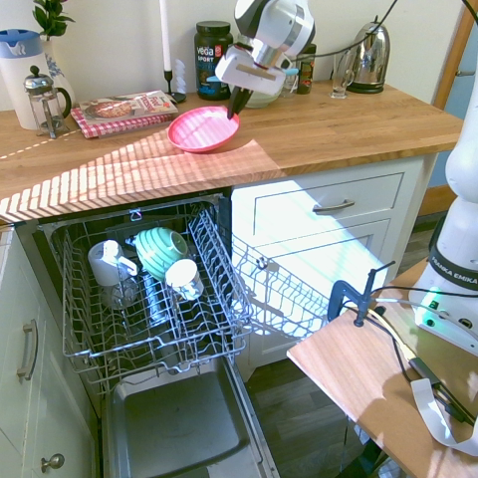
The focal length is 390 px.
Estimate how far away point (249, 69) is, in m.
0.974
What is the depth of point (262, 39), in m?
0.839
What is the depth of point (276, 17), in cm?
79.9
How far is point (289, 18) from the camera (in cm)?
80.9
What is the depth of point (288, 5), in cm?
80.7
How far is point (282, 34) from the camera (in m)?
0.824
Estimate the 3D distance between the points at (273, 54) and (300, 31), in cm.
12.3
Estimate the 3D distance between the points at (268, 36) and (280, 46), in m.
0.040
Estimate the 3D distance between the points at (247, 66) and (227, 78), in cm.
5.9
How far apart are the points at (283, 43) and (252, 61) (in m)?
0.130
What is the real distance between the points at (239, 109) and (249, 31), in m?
0.256
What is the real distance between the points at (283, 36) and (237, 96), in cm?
22.2
